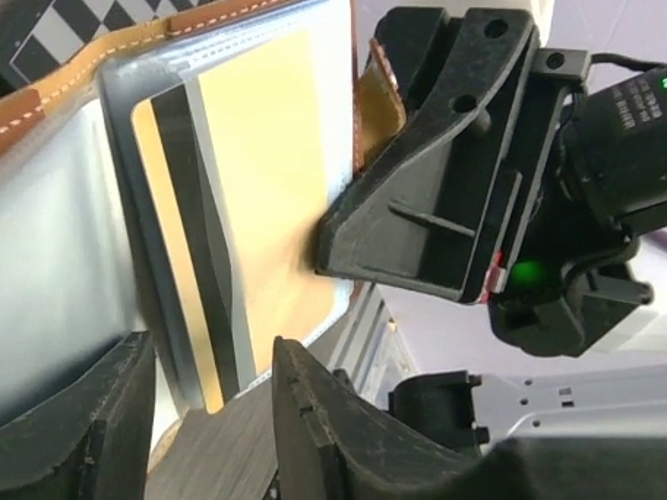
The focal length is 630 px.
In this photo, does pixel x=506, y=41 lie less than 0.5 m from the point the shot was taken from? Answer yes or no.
yes
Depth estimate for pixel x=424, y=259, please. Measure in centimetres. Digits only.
23.0
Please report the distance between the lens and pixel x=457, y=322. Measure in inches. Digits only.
33.9
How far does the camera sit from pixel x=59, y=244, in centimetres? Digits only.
10.9
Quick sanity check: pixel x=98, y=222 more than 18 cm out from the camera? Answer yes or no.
no
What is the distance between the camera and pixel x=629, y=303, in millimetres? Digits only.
351
